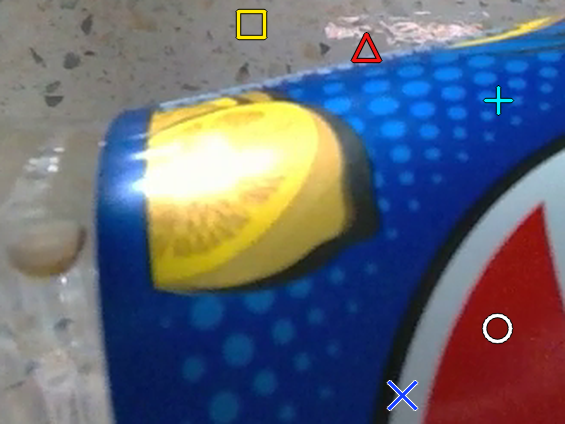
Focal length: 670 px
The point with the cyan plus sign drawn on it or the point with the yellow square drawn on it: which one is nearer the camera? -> The point with the cyan plus sign drawn on it
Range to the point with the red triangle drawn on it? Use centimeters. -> 11 cm
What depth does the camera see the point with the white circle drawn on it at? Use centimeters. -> 4 cm
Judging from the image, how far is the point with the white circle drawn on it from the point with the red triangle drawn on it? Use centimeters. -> 8 cm
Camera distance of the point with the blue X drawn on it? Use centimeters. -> 4 cm
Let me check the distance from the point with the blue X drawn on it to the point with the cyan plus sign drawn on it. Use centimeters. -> 2 cm
